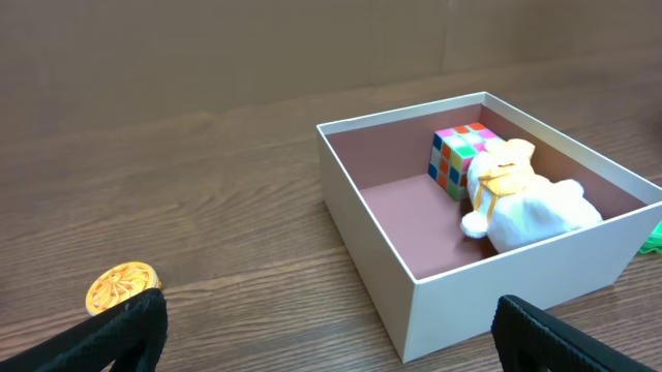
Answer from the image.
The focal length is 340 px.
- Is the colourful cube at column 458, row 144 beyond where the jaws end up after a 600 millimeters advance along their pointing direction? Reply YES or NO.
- NO
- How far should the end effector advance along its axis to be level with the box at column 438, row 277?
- about 66 millimeters
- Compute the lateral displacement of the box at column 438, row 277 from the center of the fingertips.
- right: 56 millimeters
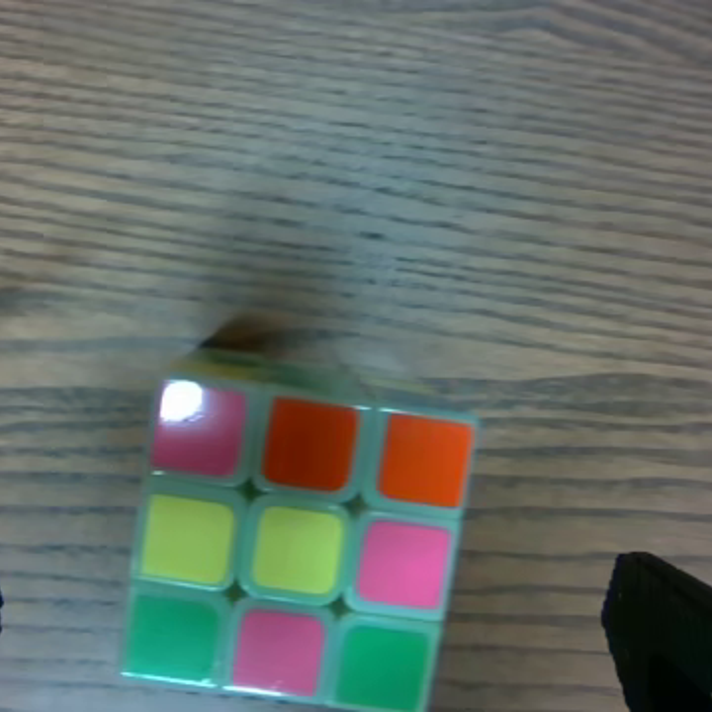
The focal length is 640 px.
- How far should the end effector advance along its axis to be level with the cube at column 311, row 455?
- about 20 millimeters
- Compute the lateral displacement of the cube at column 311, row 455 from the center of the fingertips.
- right: 4 millimeters
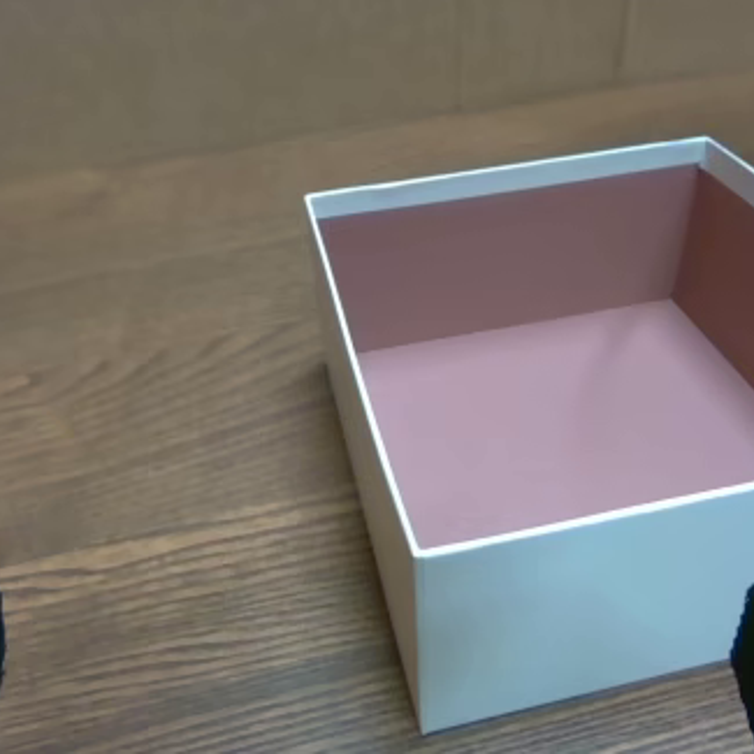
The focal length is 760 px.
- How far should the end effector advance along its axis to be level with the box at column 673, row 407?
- about 217 millimeters
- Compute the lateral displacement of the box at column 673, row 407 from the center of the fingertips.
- right: 134 millimeters
